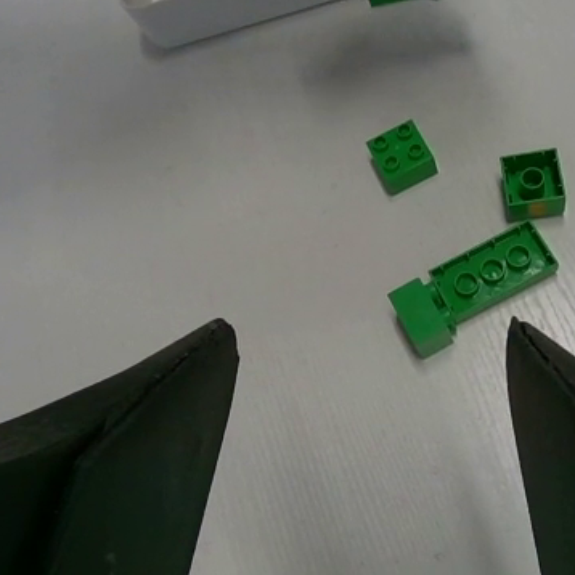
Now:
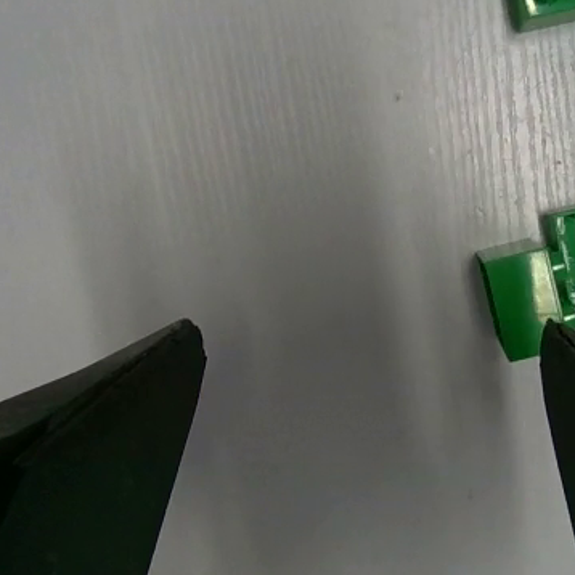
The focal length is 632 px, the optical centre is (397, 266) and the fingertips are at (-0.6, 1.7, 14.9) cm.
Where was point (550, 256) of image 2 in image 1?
[434, 293]
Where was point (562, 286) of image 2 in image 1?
[446, 312]
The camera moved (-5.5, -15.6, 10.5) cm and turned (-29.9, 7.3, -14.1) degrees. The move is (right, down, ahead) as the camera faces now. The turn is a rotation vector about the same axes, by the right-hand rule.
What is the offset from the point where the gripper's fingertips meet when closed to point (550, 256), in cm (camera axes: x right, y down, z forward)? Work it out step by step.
In image 1: (434, 293)
Lens distortion: small
With the camera's turn undone = (434, 293) rotated by (29.9, -7.3, 14.1) degrees = (388, -60)
Shift in y = -60 − 256 = -316 px
Pixels from centre = -60 − 266 = -326 px
Depth = (focal length × move down − pixels from centre × move ahead) ÷ shift = (632 × (-15.6) − (-326) × 10.5) ÷ (-316) = (-9859.2 − (-3423)) ÷ (-316) = -6436.2 ÷ (-316) = 20.4 cm
Right of the camera = (x − centre x) × depth ÷ focal length = (550 − 397) × 20.4 ÷ 632 = 4.9 cm
Down from the camera = (y − centre y) × depth ÷ focal length = (256 − 266) × 20.4 ÷ 632 = -0.3 cm
From the fingertips = (right, down, depth) − fingertips = (4.9, -0.3, 20.4) − (-0.6, 1.7, 14.9) = (5.5, -2.0, 5.5) cm
Between the fingers? no
